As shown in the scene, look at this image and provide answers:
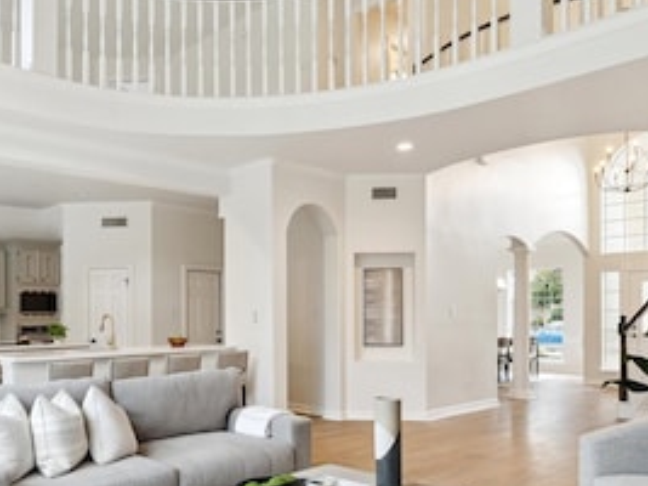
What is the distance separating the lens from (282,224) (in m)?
6.52

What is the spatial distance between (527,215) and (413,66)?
4.59 meters

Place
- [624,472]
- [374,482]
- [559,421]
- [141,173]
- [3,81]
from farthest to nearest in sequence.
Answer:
[559,421] → [141,173] → [3,81] → [624,472] → [374,482]

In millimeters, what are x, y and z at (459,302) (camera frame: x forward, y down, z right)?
(7871, 761, 1492)

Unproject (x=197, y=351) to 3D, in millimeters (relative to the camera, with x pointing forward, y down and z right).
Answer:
(5957, 1083, -1285)

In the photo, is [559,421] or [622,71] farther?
[559,421]

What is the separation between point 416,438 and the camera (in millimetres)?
6055

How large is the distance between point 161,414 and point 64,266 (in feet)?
16.5

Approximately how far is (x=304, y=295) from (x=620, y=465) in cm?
477

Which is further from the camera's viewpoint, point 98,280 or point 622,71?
point 98,280

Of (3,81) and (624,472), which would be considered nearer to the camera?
(624,472)

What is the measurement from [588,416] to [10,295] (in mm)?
7431

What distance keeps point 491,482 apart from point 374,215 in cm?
348

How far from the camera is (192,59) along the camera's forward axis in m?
8.04

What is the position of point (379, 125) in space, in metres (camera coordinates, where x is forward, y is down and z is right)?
(5.48, -0.93, 0.37)

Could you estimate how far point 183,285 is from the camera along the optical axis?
8220 mm

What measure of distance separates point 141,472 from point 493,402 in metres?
6.15

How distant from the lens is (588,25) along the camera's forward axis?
15.1 feet

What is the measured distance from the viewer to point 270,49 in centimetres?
752

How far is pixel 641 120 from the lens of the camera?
5.88 meters

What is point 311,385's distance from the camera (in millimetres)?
7430

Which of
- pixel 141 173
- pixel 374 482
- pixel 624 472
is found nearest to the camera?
pixel 374 482

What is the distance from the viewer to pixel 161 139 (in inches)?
218
